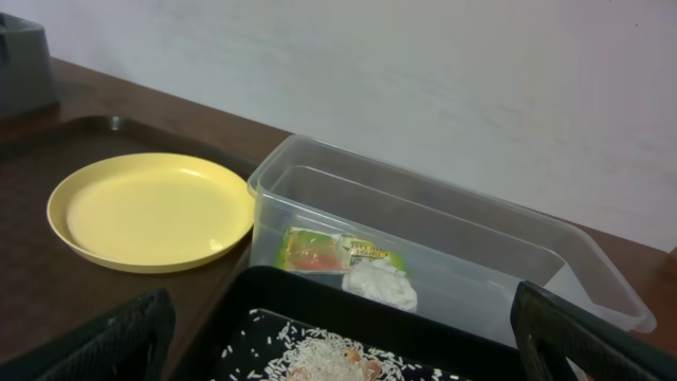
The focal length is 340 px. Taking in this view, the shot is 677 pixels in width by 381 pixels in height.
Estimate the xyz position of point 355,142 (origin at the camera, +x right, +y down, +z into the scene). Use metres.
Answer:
(0.037, -0.084, 0.617)

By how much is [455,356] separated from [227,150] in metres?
0.398

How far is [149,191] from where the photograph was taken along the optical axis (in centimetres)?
37.3

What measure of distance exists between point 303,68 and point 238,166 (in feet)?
0.709

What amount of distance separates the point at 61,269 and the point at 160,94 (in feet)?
1.435

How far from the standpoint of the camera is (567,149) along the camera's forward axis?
559 millimetres

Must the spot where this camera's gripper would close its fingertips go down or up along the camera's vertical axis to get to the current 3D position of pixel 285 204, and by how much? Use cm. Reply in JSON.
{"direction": "up", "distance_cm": 2.3}

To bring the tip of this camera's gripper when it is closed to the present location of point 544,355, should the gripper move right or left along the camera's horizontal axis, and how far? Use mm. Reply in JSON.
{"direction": "right", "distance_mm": 48}

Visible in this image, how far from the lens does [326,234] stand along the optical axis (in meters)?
0.267

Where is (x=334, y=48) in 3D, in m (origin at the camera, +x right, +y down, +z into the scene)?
(-0.001, -0.226, 0.550)

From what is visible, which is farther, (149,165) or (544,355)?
(149,165)

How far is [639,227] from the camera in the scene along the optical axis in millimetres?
600

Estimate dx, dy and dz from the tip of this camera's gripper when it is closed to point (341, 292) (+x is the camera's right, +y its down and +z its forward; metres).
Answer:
(0.005, 0.046, 0.174)

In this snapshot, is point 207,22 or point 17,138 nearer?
point 17,138

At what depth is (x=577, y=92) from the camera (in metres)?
0.519

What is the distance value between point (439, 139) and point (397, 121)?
0.079 meters

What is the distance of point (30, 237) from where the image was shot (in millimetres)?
286

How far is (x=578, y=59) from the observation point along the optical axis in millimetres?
500

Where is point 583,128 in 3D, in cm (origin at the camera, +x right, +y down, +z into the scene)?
(39.5, -9.6, 54.1)

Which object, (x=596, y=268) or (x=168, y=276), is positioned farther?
(x=596, y=268)

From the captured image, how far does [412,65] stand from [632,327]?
0.429m

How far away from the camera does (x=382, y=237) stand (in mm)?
258

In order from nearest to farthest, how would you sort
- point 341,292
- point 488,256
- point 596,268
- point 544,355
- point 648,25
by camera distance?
point 544,355 → point 341,292 → point 596,268 → point 488,256 → point 648,25

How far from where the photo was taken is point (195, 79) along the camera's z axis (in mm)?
613

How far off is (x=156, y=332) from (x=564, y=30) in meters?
0.607

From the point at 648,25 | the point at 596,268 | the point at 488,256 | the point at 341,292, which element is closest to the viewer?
the point at 341,292

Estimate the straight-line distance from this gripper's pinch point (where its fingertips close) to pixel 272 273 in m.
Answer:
0.185
